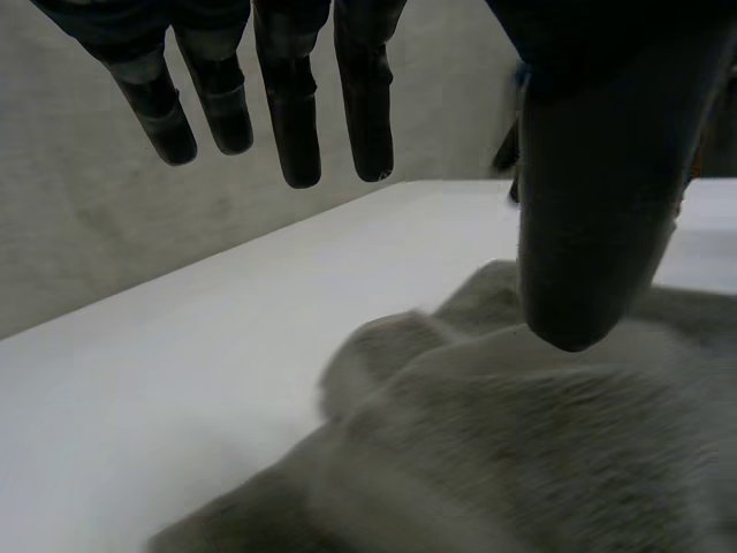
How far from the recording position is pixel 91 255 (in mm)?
620

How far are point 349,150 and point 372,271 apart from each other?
0.422 metres

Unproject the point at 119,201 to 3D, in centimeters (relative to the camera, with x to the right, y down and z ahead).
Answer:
(-35.4, -11.2, 63.5)

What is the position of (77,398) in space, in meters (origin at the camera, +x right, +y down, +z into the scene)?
(-0.271, 0.109, 0.416)

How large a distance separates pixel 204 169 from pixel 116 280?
0.703ft

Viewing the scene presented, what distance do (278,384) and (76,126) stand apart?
46.6cm

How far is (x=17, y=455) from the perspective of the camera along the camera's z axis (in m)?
0.361

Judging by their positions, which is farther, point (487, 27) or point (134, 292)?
point (487, 27)

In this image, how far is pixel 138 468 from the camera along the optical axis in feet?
1.070

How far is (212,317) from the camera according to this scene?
1.723 ft

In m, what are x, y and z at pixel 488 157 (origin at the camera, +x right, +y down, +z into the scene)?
(0.343, -0.354, 1.297)

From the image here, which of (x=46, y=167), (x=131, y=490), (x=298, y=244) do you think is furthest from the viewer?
(x=298, y=244)

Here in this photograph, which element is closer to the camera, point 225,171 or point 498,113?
point 225,171

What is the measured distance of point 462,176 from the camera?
1.217 meters

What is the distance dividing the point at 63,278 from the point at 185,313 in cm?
20.3

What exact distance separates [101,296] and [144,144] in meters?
0.226

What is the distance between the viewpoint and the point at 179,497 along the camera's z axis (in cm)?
29.5

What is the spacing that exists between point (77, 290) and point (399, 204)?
54.1 centimetres

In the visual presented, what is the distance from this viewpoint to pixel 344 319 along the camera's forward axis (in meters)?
0.473

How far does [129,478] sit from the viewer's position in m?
0.319

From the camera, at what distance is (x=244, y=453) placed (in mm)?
320

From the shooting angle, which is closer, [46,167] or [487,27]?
[46,167]

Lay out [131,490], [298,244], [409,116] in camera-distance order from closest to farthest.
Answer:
[131,490]
[298,244]
[409,116]
